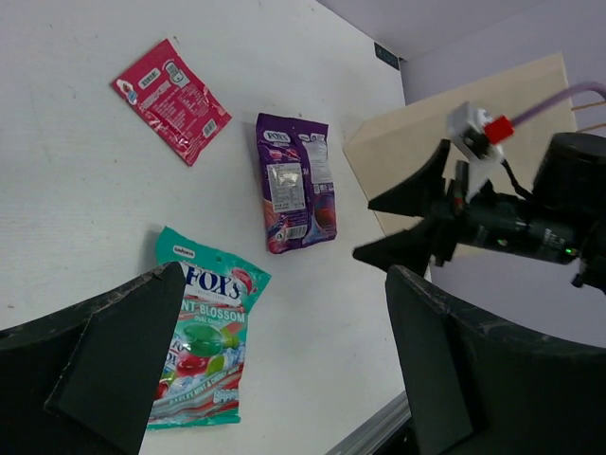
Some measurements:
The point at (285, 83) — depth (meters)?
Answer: 0.537 m
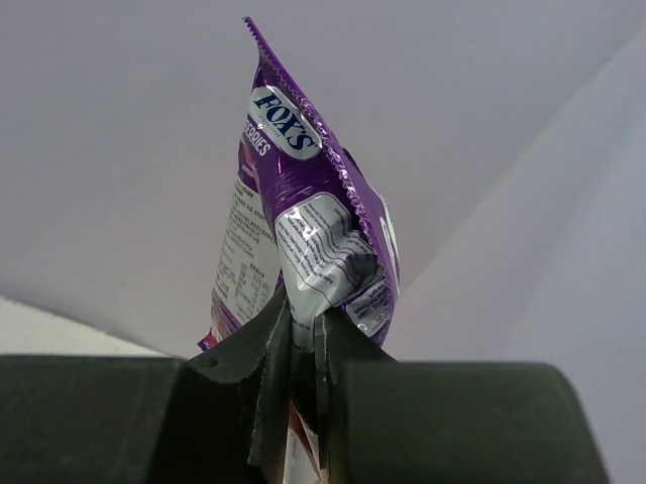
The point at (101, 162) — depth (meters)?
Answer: 0.527 m
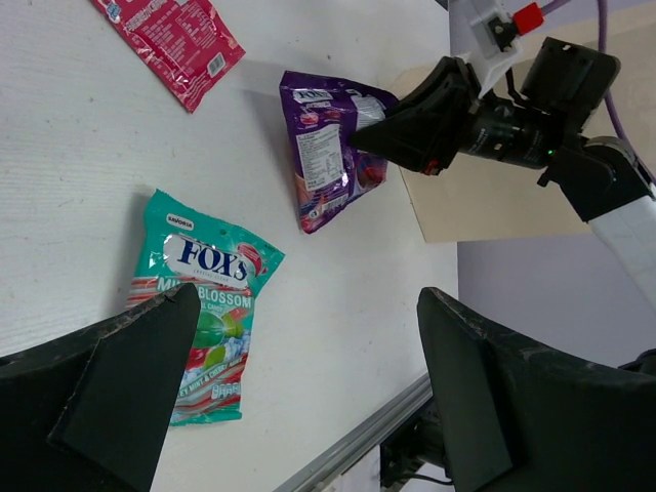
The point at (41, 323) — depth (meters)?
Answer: 0.261 m
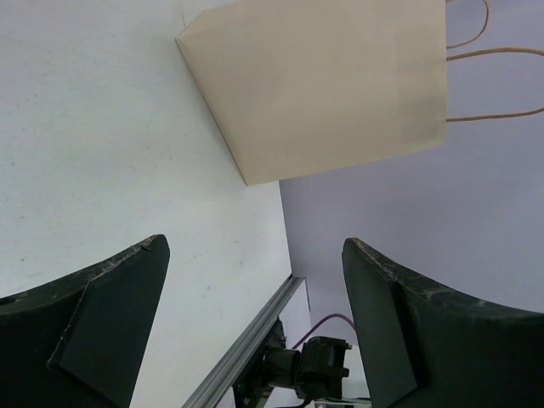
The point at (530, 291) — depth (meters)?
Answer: 0.659 m
